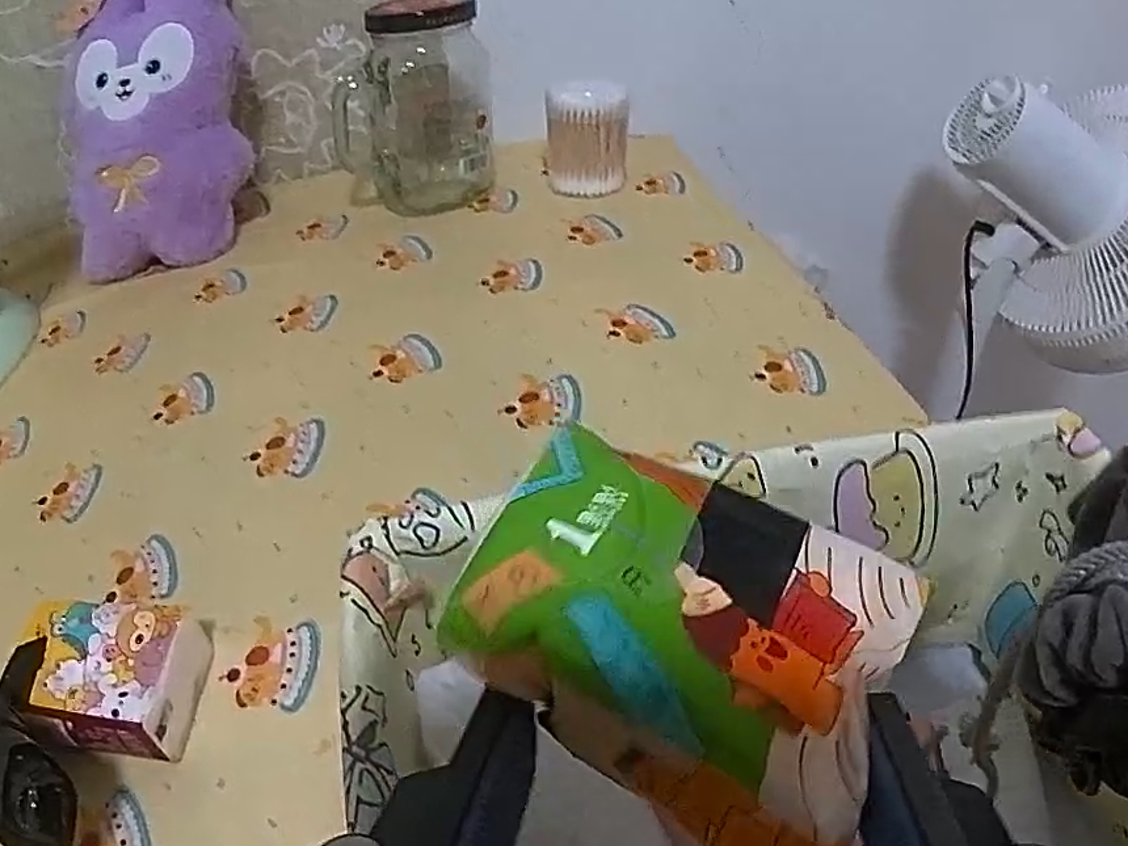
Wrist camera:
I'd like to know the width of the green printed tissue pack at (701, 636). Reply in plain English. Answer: The estimated width of the green printed tissue pack at (701, 636) is 0.059 m.
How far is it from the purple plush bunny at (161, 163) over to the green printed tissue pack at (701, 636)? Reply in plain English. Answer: The vector from the purple plush bunny at (161, 163) to the green printed tissue pack at (701, 636) has a length of 0.494 m.
